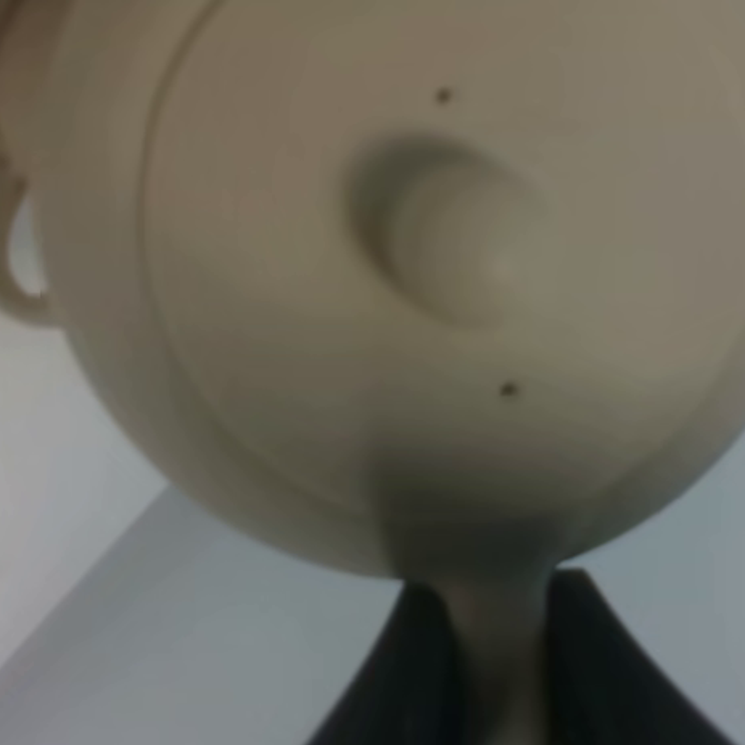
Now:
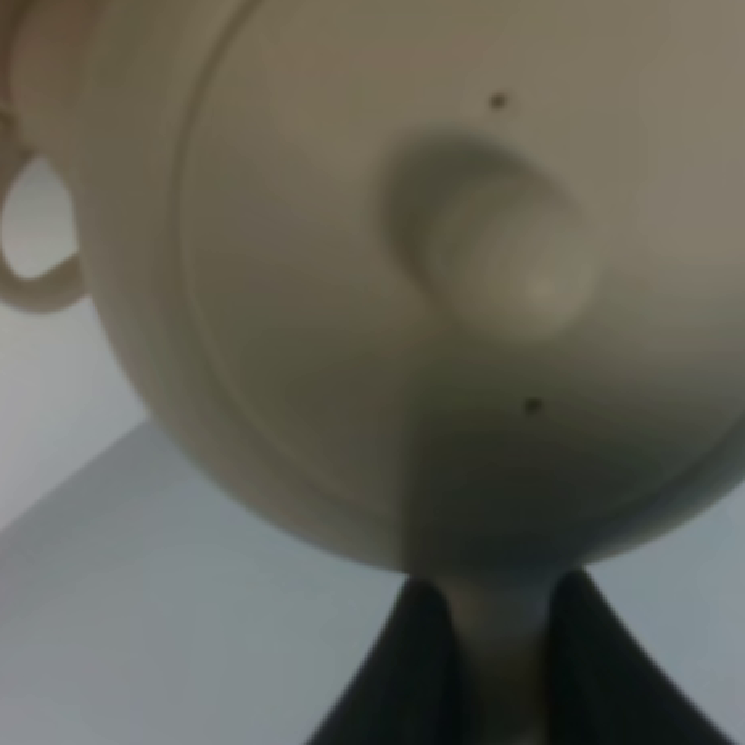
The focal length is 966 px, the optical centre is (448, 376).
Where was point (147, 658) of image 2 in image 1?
[232, 689]
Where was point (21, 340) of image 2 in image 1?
[54, 386]
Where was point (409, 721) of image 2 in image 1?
on the gripper
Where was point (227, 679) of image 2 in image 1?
[311, 697]
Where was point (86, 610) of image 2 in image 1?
[168, 651]
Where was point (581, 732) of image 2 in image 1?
on the gripper
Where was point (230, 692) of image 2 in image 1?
[316, 710]
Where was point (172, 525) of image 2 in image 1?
[236, 556]
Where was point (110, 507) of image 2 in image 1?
[175, 549]
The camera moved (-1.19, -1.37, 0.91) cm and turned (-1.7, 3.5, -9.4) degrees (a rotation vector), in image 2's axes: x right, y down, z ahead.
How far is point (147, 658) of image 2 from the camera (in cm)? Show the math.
Match in image 1: (232, 689)
Lens distortion: small
Corrected for the turn = (232, 689) rotated by (1.7, -3.5, 9.4) degrees = (125, 618)
Parallax in y = 618 - 658 = -40 px
Pixels from centre = 618 - 376 = 242 px
Depth = (focal length · move down - pixels from centre · move ahead) / parallax = (966 · (-1.37) - 242 · 0.91) / (-40) = (-1323.42 - 220.22) / (-40) = -1543.64 / (-40) = 38.6 cm
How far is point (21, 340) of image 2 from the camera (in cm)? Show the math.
Match in image 1: (54, 386)
Lens distortion: small
Corrected for the turn = (54, 386) rotated by (1.7, -3.5, 9.4) degrees = (-11, 286)
Parallax in y = 286 - 340 = -54 px
Pixels from centre = 286 - 376 = -90 px
Depth = (focal length · move down - pixels from centre · move ahead) / parallax = (966 · (-1.37) - (-90) · 0.91) / (-54) = (-1323.42 - (-81.9)) / (-54) = -1241.52 / (-54) = 23.0 cm
